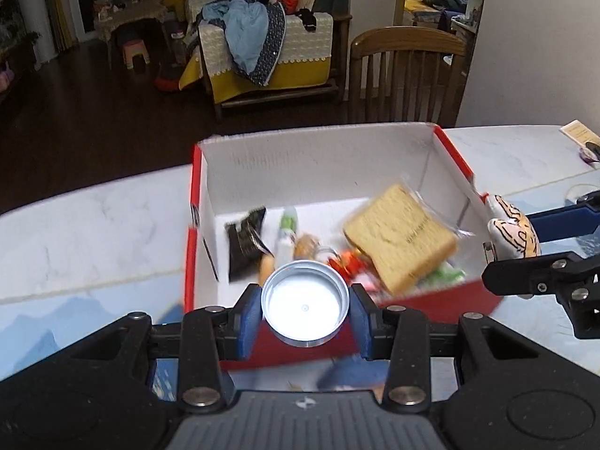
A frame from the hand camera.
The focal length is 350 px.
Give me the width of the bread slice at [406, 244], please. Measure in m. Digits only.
0.070

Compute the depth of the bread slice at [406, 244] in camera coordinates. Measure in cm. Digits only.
32.2

